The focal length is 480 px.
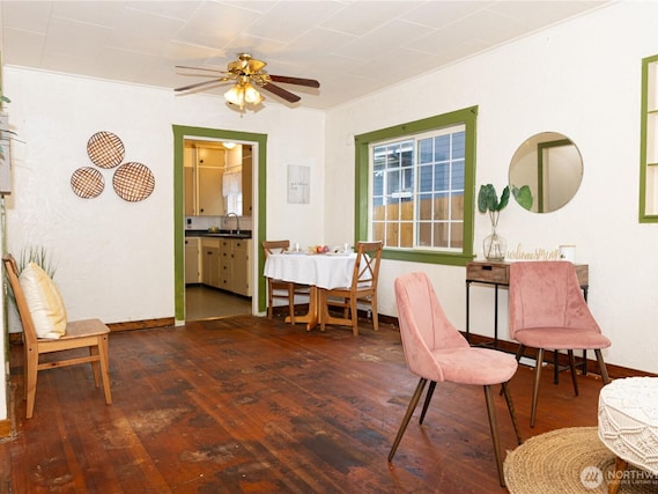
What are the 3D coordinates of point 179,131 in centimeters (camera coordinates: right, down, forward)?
(-173, -134, 551)

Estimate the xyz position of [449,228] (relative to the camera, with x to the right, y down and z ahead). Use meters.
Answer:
(1.25, -0.19, 5.02)

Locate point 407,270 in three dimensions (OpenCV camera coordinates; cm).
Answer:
(88, 26, 537)

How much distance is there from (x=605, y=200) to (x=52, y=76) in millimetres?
5196

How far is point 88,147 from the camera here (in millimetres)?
4979

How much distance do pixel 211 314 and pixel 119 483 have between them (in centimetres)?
415

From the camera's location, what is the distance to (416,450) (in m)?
2.43

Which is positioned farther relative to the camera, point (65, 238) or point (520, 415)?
point (65, 238)

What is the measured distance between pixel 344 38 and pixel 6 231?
3.54 m

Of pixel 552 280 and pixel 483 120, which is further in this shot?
pixel 483 120

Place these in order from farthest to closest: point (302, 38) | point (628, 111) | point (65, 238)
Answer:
point (65, 238), point (302, 38), point (628, 111)

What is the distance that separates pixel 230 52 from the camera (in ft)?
14.3

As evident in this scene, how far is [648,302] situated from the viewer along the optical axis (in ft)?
11.0

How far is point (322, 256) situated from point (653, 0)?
345cm

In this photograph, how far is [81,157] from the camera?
497 centimetres

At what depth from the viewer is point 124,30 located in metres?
3.85

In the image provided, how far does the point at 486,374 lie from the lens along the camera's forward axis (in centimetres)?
215

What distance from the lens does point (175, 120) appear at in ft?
18.1

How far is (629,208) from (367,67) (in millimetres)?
2697

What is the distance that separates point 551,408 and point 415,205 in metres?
2.89

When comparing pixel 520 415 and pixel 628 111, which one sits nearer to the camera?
pixel 520 415

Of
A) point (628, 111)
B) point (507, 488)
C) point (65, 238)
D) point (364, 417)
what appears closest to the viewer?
point (507, 488)

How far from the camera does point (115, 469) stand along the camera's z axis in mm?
2219
